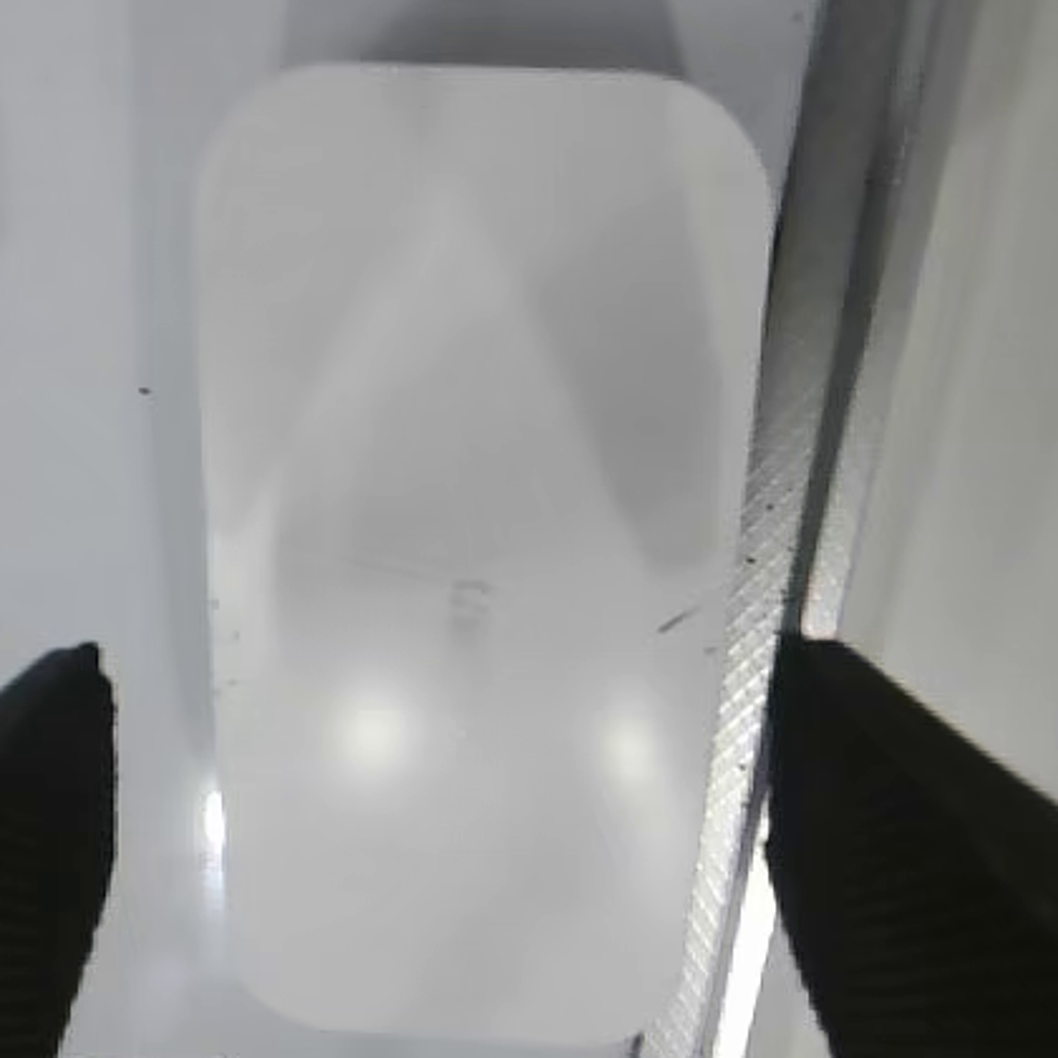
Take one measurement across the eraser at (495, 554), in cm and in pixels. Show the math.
Real size ≈ 5.8 cm
Endpoints: (211, 542), (726, 564)
Size in the image = √((726 − 211)² + (564 − 542)²) = 515 px
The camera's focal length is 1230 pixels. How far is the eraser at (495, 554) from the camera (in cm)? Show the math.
Distance = focal length × real size / size in the image = 1230 × 5.8 / 515 = 13.9 cm
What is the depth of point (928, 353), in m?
0.160
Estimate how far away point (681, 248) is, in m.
0.124
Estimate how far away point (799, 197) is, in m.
0.149
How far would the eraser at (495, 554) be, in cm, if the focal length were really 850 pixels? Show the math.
Distance = focal length × real size / size in the image = 850 × 5.8 / 515 = 9.6 cm
